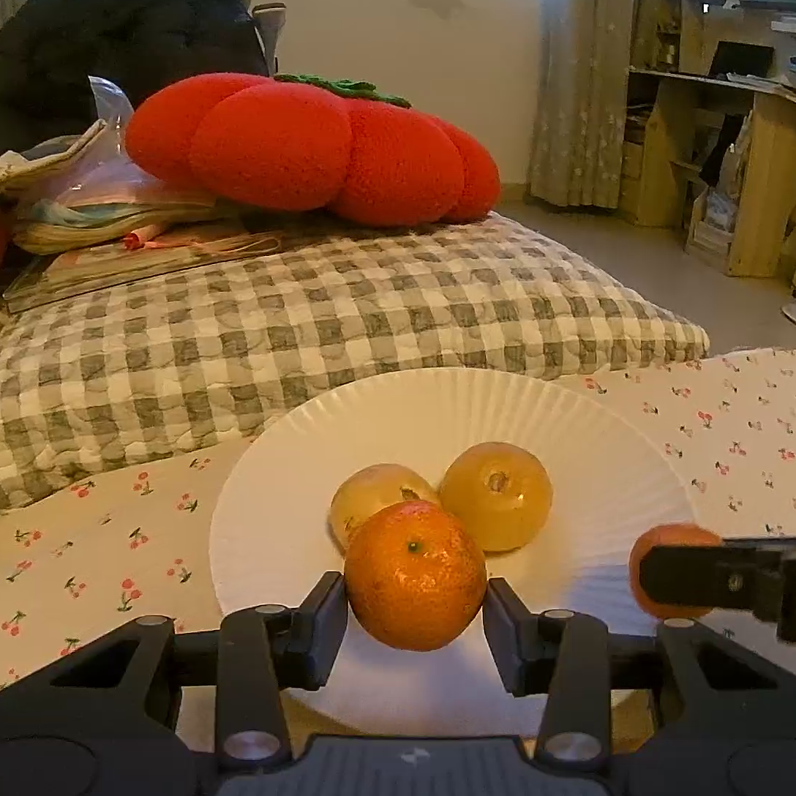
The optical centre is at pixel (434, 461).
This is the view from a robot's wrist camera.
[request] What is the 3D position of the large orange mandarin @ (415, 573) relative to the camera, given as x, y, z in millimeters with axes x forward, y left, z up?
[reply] [136, -1, -28]
